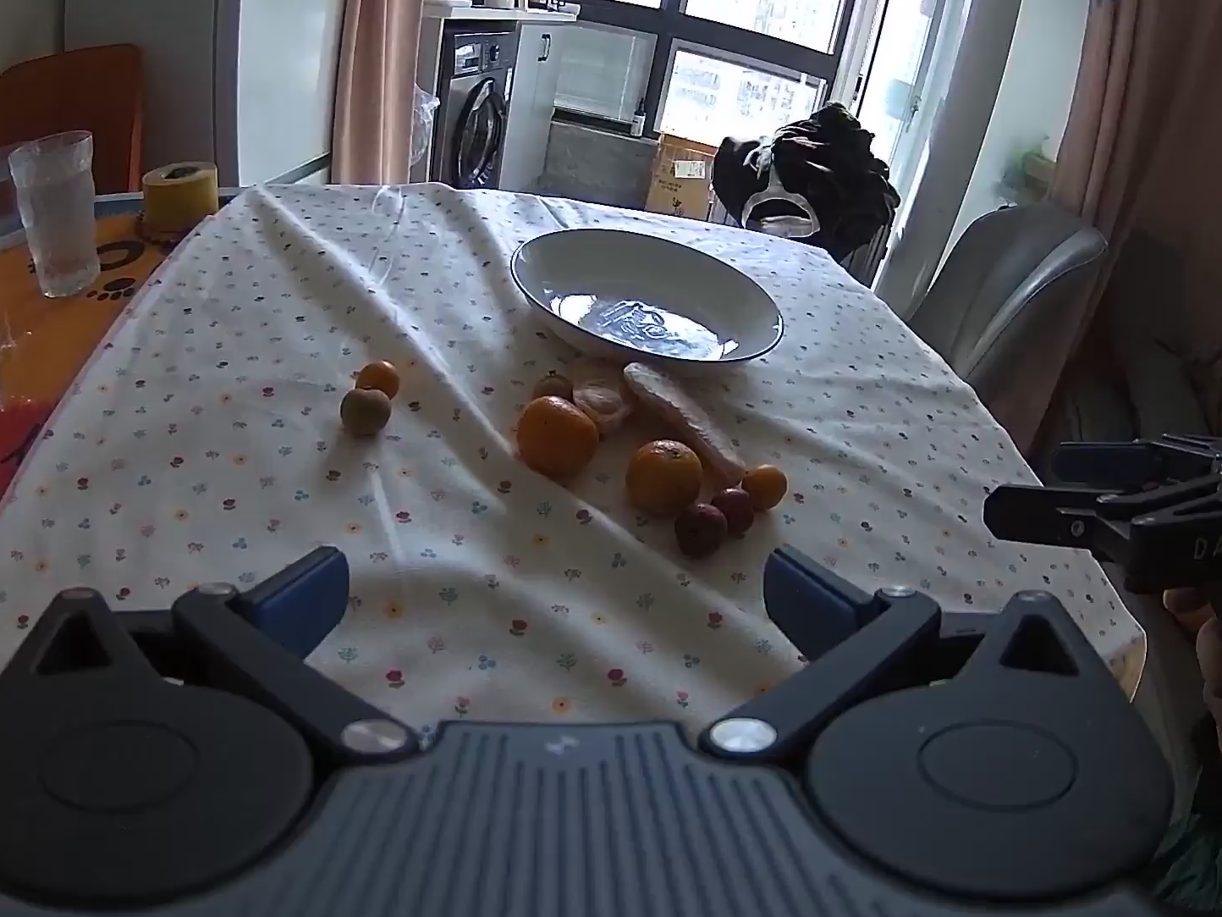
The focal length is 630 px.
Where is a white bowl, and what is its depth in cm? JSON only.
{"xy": [645, 293], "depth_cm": 51.5}
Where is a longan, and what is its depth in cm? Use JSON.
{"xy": [366, 411], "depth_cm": 32.5}
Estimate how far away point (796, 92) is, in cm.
257.6
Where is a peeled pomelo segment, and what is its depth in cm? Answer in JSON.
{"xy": [685, 422], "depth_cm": 34.9}
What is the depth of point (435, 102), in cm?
155.3
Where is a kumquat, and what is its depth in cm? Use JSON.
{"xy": [763, 488], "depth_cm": 32.8}
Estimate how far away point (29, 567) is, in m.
0.211
